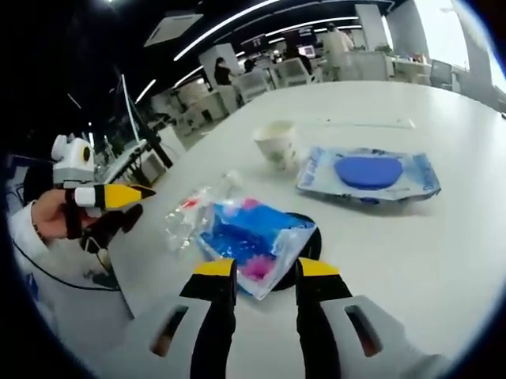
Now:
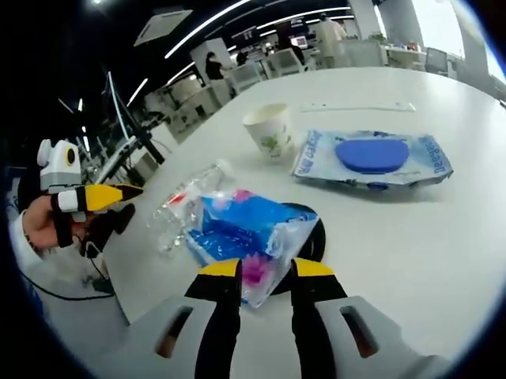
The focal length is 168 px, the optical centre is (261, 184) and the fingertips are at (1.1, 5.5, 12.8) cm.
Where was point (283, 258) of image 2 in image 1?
[284, 258]
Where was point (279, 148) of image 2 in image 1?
[285, 162]
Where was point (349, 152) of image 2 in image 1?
[347, 169]
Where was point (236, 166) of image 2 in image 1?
[244, 176]
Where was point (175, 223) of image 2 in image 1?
[187, 226]
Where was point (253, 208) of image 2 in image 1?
[260, 216]
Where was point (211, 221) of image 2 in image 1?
[221, 225]
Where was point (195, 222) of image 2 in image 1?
[206, 225]
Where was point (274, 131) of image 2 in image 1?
[281, 147]
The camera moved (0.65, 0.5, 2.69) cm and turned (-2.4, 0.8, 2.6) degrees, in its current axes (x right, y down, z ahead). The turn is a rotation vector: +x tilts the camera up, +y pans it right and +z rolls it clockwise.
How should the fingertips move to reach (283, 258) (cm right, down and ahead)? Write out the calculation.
In image 1: (284, 258)
Lens distortion: small
Without the rotation = (284, 258) rotated by (2.4, -0.8, -2.6) degrees = (284, 249)
Disparity in y = 249 - 258 = -9 px, too small to triangulate
Depth by eye ≈ 11.1 cm
Right of the camera ≈ 1.5 cm
Down from the camera ≈ 5.3 cm
From the fingertips = (right, down, depth) - fingertips = (1.5, 5.3, 11.1) - (1.1, 5.5, 12.8) = (0.4, -0.2, -1.7) cm
Between the fingers? yes
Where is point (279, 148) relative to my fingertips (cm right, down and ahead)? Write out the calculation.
In image 1: (285, 162)
Lens distortion: small
Without the rotation = (285, 162) rotated by (2.4, -0.8, -2.6) degrees = (282, 154)
Disparity in y = 154 - 148 = 6 px, too small to triangulate
Depth by eye ≈ 24.6 cm
Right of the camera = (x - centre x) × depth / focal length = (279 - 261) × 24.6 / 168 = 2.6 cm
Down from the camera = (y - centre y) × depth / focal length = (148 - 184) × 24.6 / 168 = -5.3 cm
From the fingertips = (right, down, depth) - fingertips = (2.6, -5.3, 24.6) - (1.1, 5.5, 12.8) = (1.5, -10.8, 11.8) cm
Between the fingers? no
